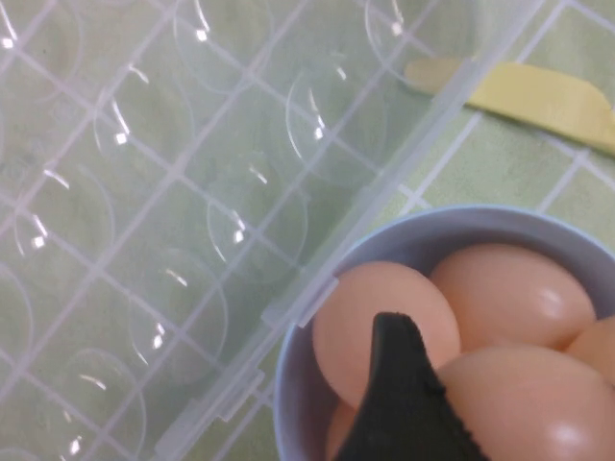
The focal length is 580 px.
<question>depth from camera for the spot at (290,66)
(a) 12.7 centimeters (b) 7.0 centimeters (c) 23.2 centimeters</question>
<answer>c</answer>
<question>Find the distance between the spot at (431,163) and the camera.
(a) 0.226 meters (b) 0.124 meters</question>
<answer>a</answer>
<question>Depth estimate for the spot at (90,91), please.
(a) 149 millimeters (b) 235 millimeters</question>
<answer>b</answer>
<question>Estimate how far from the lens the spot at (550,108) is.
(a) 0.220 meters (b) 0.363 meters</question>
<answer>a</answer>
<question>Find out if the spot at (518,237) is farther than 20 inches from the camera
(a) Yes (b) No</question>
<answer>b</answer>
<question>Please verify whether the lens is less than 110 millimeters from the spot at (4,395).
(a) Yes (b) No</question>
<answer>b</answer>
